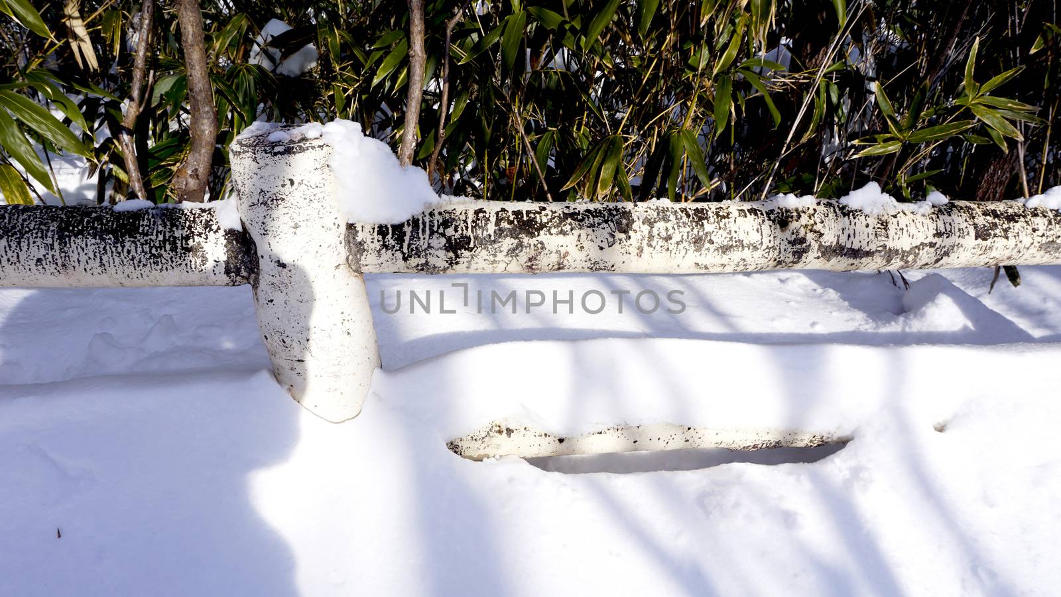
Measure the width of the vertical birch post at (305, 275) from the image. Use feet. 0.5ft
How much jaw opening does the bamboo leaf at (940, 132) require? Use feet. 0.1ft
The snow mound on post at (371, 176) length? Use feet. 0.7ft
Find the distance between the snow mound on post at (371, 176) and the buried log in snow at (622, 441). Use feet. 2.2ft
